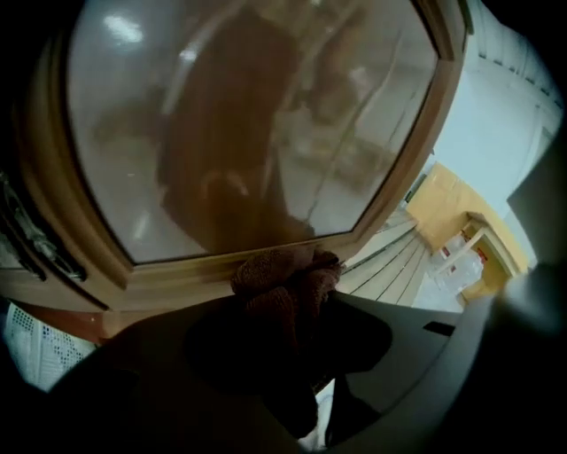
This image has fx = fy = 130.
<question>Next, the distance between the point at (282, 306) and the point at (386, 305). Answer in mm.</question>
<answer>66</answer>
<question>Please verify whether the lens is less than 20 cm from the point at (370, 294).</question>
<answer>No.</answer>
